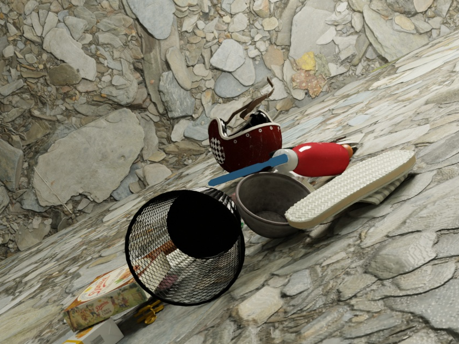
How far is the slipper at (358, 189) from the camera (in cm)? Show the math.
Edges: (285, 215), (415, 162)
Actual size across the view ≈ 24.1 cm
Apparent size = √((415 − 285)² + (215 − 162)²) = 140 px
Focal length ≈ 500 px
Depth = focal length × actual size / apparent size = 500 × 24.1 / 140 = 86.1 cm
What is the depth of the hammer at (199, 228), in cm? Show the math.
Edges: (166, 224), (240, 225)
Actual size across the view ≈ 15.6 cm
Apparent size = √((240 − 166)² + (225 − 224)²) = 74 px
Depth = focal length × actual size / apparent size = 500 × 15.6 / 74 = 105.4 cm
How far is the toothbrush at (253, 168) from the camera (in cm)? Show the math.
Edges: (208, 185), (288, 157)
Actual size across the view ≈ 15.8 cm
Apparent size = √((288 − 208)² + (185 − 157)²) = 85 px
Depth = focal length × actual size / apparent size = 500 × 15.8 / 85 = 92.9 cm
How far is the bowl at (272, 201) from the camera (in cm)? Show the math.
Edges: (235, 191), (311, 191)
Actual size across the view ≈ 13.6 cm
Apparent size = 311 − 235 = 76 px
Depth = focal length × actual size / apparent size = 500 × 13.6 / 76 = 89.5 cm
